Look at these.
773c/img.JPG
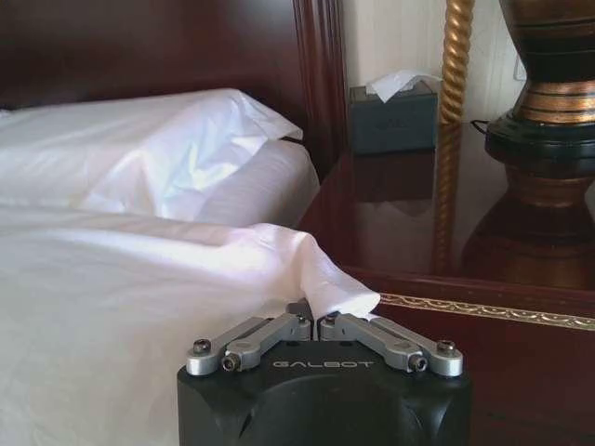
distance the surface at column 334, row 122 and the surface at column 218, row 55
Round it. 30 cm.
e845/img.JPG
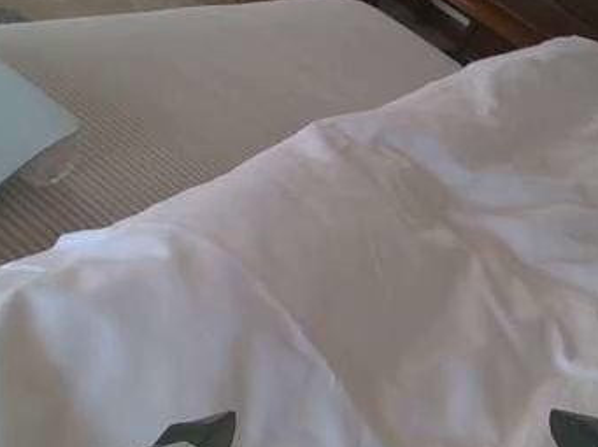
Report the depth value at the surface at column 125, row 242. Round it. 34 cm.
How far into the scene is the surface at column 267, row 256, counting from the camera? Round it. 36 cm.
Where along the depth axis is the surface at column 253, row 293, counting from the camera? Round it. 34 cm.
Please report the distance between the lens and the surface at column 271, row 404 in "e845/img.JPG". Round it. 31 cm.
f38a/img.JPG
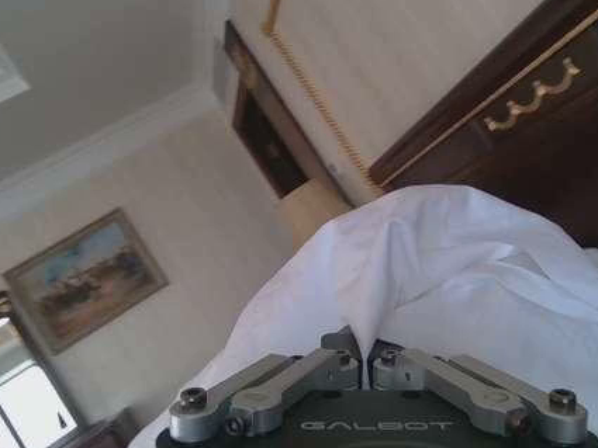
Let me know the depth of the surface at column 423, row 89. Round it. 160 cm.
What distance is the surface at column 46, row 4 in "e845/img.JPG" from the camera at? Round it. 187 cm.
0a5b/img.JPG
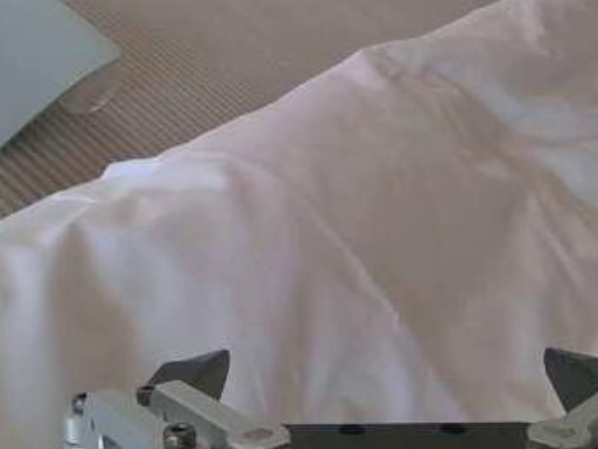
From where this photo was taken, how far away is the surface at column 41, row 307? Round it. 24 cm.
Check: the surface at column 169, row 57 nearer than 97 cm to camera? Yes.
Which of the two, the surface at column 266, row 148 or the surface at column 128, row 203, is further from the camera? The surface at column 266, row 148.
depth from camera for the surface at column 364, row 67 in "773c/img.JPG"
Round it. 84 cm.
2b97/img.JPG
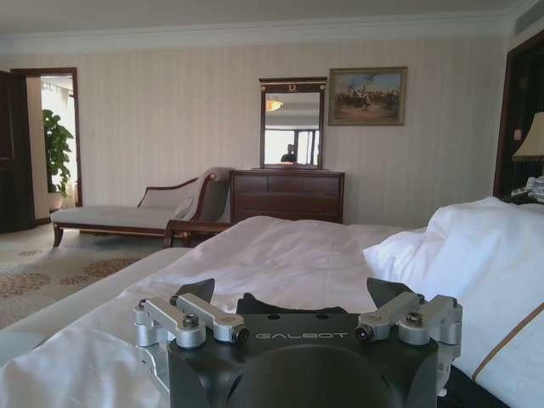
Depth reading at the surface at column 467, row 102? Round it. 331 cm.
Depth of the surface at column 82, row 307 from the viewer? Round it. 108 cm.
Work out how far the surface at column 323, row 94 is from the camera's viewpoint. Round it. 348 cm.
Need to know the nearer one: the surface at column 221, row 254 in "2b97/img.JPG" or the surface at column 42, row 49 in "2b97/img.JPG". The surface at column 221, row 254 in "2b97/img.JPG".
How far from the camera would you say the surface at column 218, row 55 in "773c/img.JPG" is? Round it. 83 cm.
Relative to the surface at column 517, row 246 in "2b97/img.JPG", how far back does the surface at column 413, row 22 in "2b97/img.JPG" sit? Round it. 290 cm.
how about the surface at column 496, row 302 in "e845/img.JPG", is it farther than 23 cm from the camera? Yes.
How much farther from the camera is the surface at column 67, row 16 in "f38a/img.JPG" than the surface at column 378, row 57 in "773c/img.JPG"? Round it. 157 cm.
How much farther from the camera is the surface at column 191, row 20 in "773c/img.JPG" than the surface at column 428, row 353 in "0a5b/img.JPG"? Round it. 47 cm.
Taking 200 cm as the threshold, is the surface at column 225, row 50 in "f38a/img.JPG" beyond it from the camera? Yes.
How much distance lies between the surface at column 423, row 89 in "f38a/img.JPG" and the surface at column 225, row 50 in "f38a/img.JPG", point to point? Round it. 157 cm.
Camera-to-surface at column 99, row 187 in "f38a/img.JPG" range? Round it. 356 cm.
